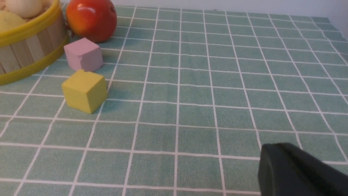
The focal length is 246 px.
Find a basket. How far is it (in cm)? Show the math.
Location: (27, 46)
Edge pixels: (18, 26), (45, 67)
Size in pixels = √((45 - 18)² + (67 - 26)²) = 49 px
True size ≈ 7.3 cm
Distance from the camera = focal length · true size / size in pixels = 246 · 7.3 / 49 = 36.6 cm
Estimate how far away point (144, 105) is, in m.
0.336
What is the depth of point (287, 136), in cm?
31.1
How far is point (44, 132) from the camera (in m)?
0.294
